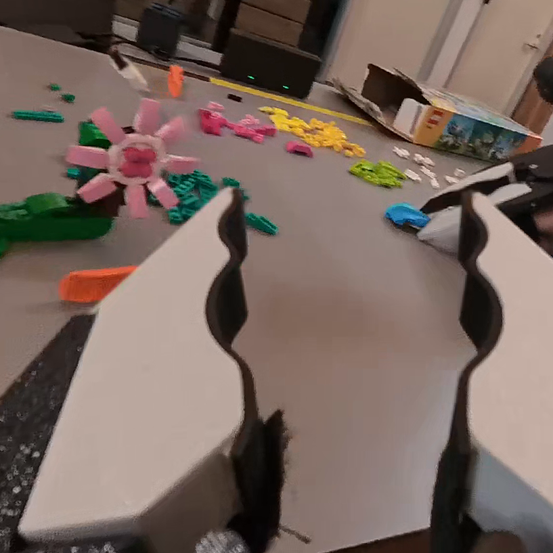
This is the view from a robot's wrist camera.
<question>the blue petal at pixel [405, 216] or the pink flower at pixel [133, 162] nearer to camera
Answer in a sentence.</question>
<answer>In the depth comparison of the blue petal at pixel [405, 216] and the pink flower at pixel [133, 162], the closer one is the pink flower.</answer>
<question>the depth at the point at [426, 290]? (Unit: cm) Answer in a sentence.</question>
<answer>From the viewpoint of this photo, the point at [426, 290] is 39.3 cm away.</answer>
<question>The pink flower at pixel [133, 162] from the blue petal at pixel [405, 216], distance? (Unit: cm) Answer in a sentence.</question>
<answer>A string stretched from the pink flower at pixel [133, 162] to the blue petal at pixel [405, 216] would measure 27.4 cm.</answer>
